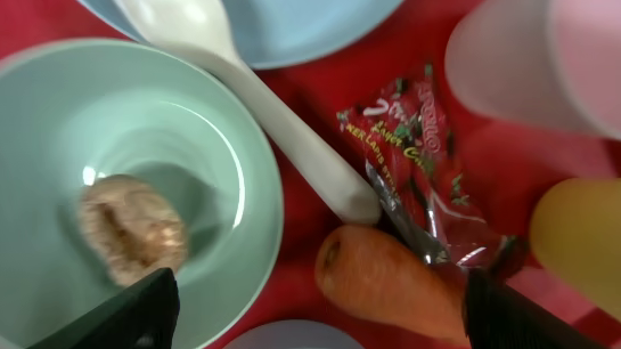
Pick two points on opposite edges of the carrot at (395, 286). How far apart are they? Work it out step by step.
Physical size ~ 3.5 cm
Edges: (386, 322), (406, 249)
Apparent size = sqrt((406 - 386)**2 + (322 - 249)**2) = 76 px
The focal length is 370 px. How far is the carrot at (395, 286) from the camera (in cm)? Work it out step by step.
Depth = focal length * physical size / apparent size = 370 * 3.5 / 76 = 17.0 cm
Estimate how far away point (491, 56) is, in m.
0.140
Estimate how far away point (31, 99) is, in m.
0.135
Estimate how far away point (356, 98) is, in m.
0.187
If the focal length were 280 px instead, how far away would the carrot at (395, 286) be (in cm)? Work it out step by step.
Depth = focal length * physical size / apparent size = 280 * 3.5 / 76 = 12.9 cm
